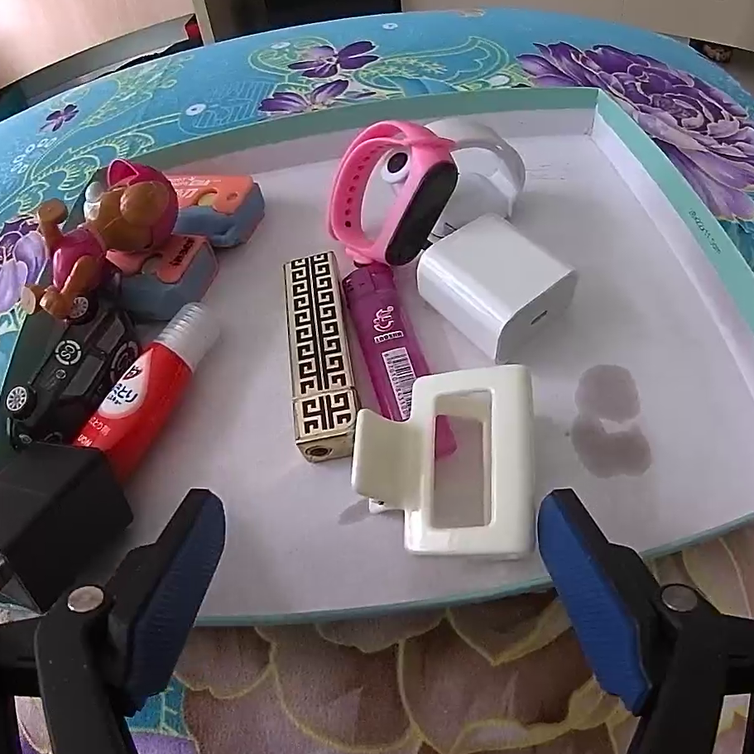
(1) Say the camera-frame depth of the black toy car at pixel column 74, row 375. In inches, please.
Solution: approx. 6.4 inches
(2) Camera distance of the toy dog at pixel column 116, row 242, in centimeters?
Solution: approx. 18.0 centimeters
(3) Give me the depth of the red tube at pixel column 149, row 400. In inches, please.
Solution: approx. 6.5 inches
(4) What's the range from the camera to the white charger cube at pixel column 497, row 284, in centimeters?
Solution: approx. 16.2 centimeters
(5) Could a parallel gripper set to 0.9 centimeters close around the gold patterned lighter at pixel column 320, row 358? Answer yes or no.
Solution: no
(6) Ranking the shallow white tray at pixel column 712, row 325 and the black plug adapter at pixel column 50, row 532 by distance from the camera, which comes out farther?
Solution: the shallow white tray
